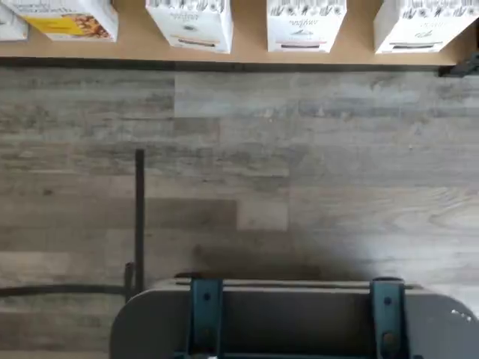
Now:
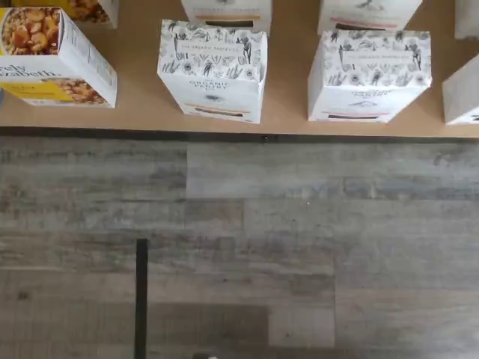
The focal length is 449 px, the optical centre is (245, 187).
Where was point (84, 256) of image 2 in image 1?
[95, 162]
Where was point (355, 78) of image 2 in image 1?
[290, 10]
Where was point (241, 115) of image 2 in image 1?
[214, 45]
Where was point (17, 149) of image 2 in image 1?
[40, 78]
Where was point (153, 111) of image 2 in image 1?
[146, 44]
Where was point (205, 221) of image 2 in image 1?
[189, 135]
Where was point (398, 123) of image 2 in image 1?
[337, 53]
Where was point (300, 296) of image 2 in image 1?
[262, 192]
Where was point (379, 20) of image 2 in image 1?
out of view
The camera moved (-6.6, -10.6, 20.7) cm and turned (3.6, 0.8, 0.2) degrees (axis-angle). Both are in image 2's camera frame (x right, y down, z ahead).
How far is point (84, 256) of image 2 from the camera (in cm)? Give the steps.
Same point in image 1: (95, 162)
Lens distortion: small
Corrected for the turn = (95, 162) rotated by (-3.6, -0.8, -0.2) degrees = (88, 191)
Disparity in y = 191 - 256 = -65 px
Pixels from centre = 191 - 187 = 4 px
Depth = (focal length * move down - pixels from centre * move ahead) / disparity = (449 * (-10.6) - 4 * 20.7) / (-65) = (-4759.4 - 82.8) / (-65) = -4842.2 / (-65) = 74.5 cm
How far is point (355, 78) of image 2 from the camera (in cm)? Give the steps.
Same point in image 1: (290, 10)
Lens distortion: small
Corrected for the turn = (290, 10) rotated by (-3.6, -0.8, -0.2) degrees = (282, 42)
Disparity in x = 282 - 355 = -73 px
Pixels from centre = 282 - 245 = 37 px
Depth = (focal length * move right - pixels from centre * move ahead) / disparity = (449 * (-6.6) - 37 * 20.7) / (-73) = (-2963.4 - 765.9) / (-73) = -3729.3 / (-73) = 51.1 cm
